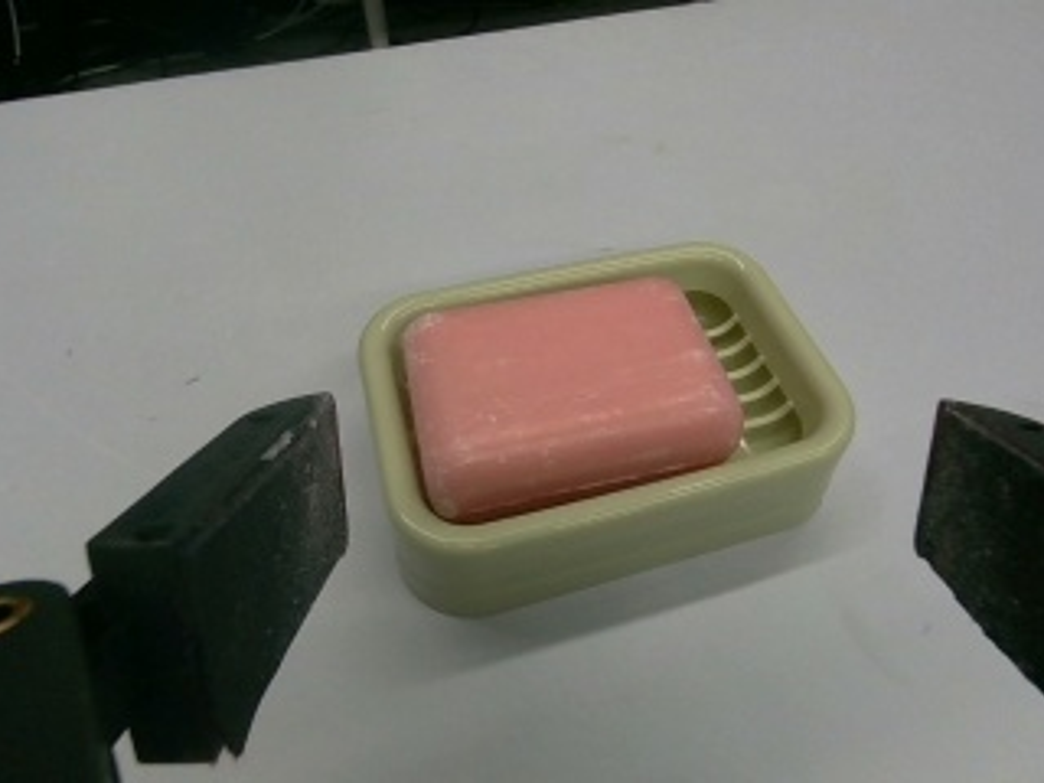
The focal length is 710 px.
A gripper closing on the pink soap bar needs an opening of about 52mm.
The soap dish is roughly 119mm across.
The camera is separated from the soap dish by 161mm.
